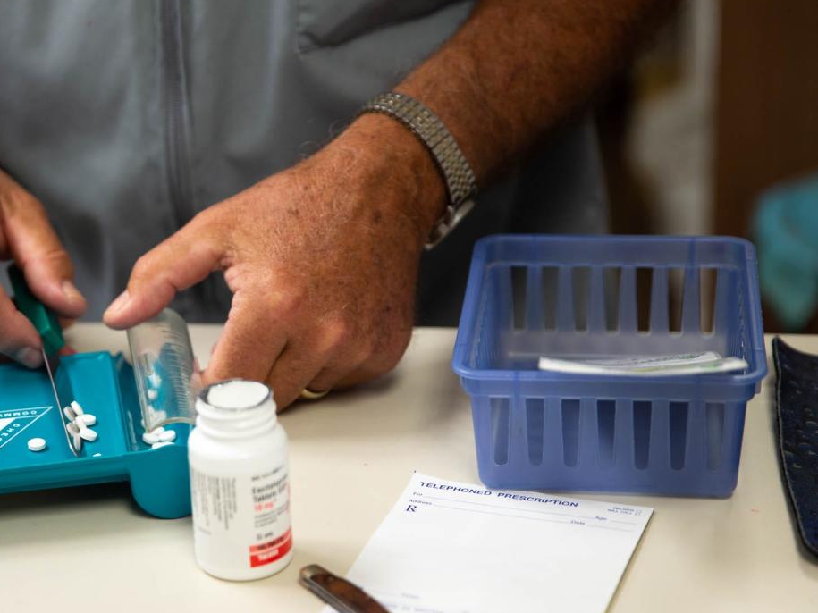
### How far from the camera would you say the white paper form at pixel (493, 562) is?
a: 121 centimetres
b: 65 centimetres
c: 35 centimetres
b

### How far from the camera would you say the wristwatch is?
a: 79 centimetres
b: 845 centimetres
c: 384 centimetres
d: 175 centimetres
a

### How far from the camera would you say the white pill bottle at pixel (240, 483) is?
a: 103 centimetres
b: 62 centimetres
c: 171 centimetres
b

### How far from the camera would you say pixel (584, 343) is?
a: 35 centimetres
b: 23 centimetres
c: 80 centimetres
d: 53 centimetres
c

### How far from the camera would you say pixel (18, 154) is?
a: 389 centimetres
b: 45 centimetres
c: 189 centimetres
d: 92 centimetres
d

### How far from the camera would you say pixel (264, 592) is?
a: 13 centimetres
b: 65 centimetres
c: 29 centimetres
b

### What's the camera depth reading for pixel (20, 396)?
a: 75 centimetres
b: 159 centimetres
a

